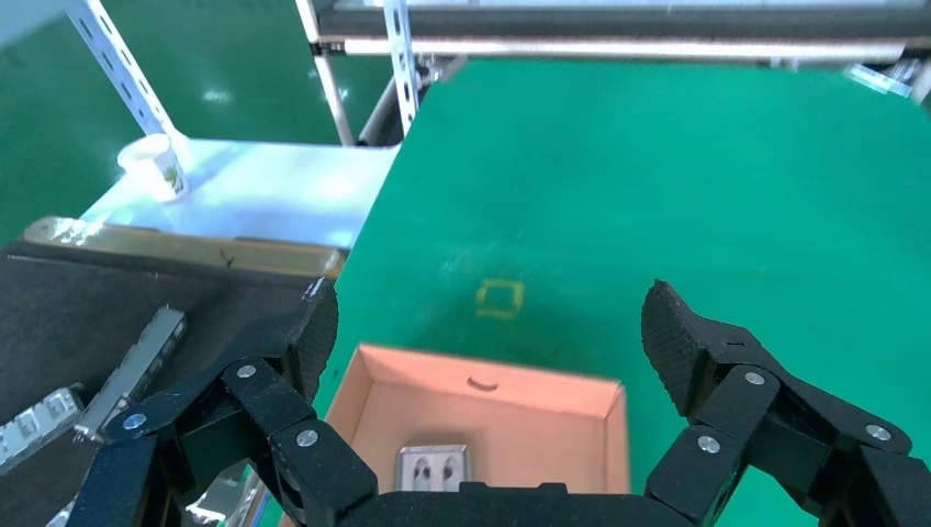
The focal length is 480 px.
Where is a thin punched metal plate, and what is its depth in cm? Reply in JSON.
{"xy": [435, 467], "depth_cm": 31.0}
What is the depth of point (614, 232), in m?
0.449
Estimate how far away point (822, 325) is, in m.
0.368
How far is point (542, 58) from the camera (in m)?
0.833
